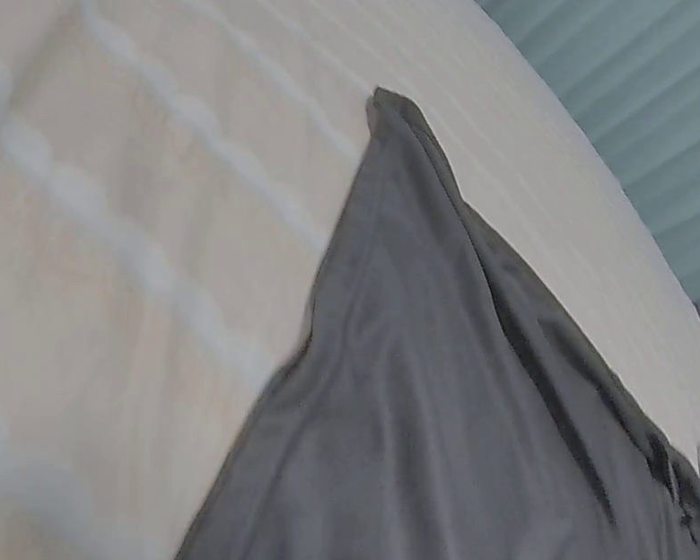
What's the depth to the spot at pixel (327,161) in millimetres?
245
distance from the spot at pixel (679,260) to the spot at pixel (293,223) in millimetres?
1808
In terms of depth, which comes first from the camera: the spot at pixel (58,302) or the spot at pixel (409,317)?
spot at pixel (58,302)
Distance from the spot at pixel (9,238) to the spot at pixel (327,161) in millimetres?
163
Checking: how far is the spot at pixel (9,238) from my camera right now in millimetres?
116
